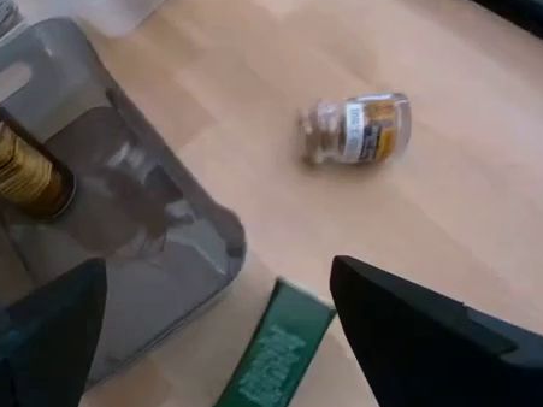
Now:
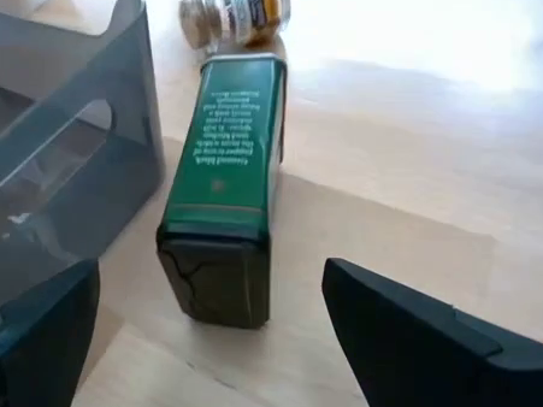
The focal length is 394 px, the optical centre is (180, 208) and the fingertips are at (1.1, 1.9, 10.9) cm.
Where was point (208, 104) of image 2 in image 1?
[266, 336]
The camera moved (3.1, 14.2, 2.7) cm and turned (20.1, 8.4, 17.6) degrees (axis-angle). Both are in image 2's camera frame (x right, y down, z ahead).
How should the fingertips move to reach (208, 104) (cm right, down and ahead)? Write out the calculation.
Same point in image 1: (266, 336)
Lens distortion: small
Corrected for the turn = (266, 336) rotated by (-20.1, -8.4, -17.6) degrees = (281, 476)
Disparity in y = 476 - 104 = 372 px
Pixels from centre = 476 - 208 = 268 px
Depth = (focal length · move down - pixels from centre · move ahead) / disparity = (394 · 14.2 - 268 · 2.7) / 372 = (5594.8 - 723.6) / 372 = 4871.2 / 372 = 13.1 cm
Right of the camera = (x - centre x) · depth / focal length = (208 - 180) · 13.1 / 394 = 0.9 cm
Down from the camera = (y - centre y) · depth / focal length = (104 - 208) · 13.1 / 394 = -3.5 cm
Offset = (right, down, depth) - fingertips = (0.9, -3.5, 13.1) - (1.1, 1.9, 10.9) = (-0.2, -5.4, 2.2) cm
Between the fingers? no
